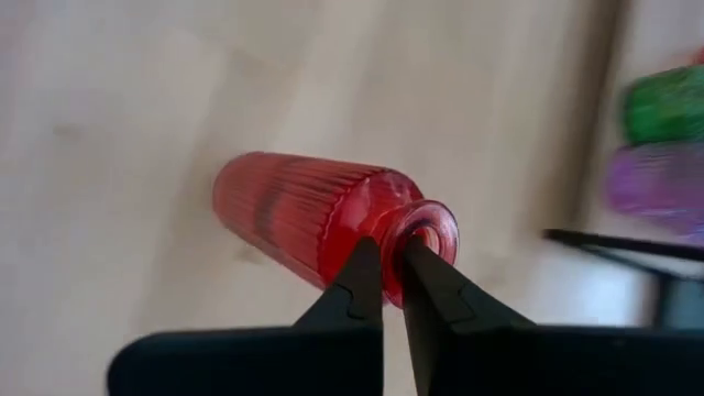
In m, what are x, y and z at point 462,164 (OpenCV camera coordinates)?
(0.094, -0.030, 0.306)

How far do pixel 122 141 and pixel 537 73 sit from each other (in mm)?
348

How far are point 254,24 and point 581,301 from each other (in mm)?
397

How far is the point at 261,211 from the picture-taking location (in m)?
0.17

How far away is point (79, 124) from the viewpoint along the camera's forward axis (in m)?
0.20

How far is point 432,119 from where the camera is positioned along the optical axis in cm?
29.4

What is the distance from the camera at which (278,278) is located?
0.24 meters

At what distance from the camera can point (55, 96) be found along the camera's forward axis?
19.4 centimetres

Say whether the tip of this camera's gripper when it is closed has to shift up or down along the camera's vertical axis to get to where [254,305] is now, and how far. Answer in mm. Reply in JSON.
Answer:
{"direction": "down", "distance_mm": 52}

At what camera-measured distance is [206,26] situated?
0.22 metres

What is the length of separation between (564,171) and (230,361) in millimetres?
394

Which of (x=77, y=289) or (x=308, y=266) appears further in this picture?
(x=77, y=289)

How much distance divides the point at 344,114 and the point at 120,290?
182 millimetres

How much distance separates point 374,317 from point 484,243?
27.9 centimetres

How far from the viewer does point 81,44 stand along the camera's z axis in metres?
0.20

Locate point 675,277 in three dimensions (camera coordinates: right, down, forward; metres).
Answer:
(0.383, 0.092, 0.421)

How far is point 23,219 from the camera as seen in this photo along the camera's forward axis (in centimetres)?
19.0

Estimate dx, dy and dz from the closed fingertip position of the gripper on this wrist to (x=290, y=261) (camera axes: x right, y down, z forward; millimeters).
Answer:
(-35, 6, 33)

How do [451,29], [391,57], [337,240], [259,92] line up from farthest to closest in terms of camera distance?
[451,29] > [391,57] > [259,92] > [337,240]

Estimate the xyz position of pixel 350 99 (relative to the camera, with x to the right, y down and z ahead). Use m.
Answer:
(-0.001, -0.073, 0.264)

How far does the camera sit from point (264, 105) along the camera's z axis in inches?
9.43

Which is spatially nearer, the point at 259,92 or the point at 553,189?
the point at 259,92

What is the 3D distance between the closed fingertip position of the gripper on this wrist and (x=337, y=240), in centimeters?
1.9

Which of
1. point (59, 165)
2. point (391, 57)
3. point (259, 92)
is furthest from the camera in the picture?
point (391, 57)

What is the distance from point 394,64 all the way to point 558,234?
0.740 ft

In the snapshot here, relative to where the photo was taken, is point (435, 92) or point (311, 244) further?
point (435, 92)

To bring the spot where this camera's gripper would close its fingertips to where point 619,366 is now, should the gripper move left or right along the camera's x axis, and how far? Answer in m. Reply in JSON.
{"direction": "right", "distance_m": 0.018}
